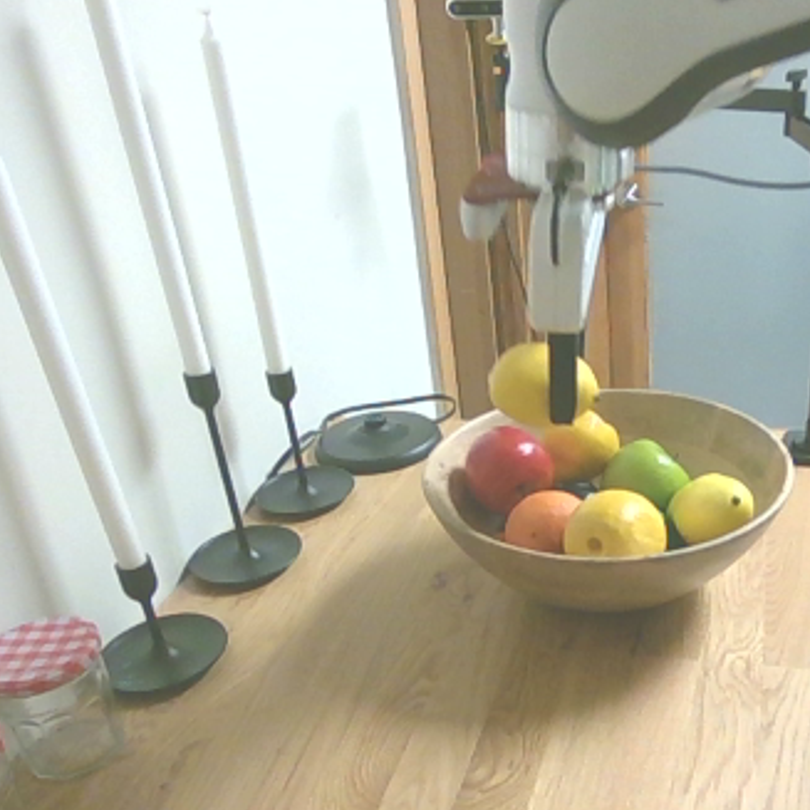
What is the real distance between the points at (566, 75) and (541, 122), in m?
0.12
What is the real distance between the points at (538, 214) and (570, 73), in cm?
12.2
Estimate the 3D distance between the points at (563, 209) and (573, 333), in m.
0.10
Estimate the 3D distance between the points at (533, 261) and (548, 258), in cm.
1.0
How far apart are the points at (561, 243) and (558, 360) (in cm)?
11.9
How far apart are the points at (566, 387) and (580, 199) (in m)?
0.15
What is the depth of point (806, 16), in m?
0.46
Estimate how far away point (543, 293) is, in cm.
63.0
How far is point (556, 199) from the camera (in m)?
0.60
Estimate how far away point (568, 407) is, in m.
0.75
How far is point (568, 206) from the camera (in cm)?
62.7
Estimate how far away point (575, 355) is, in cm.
71.4
